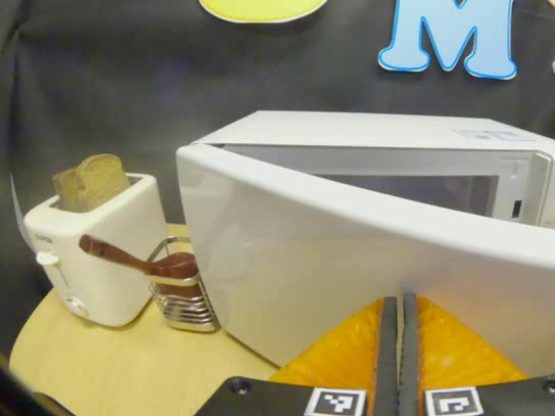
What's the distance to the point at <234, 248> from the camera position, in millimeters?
Close to 252 millimeters.
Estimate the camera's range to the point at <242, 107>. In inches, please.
It's roughly 25.6 inches from the lens.
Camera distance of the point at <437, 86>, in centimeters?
Maybe 60.6 centimeters.
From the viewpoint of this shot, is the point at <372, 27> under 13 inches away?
no
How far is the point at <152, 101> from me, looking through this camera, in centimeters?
Approximately 64.2 centimeters.
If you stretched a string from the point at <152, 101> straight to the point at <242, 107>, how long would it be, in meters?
I get 0.206 meters.
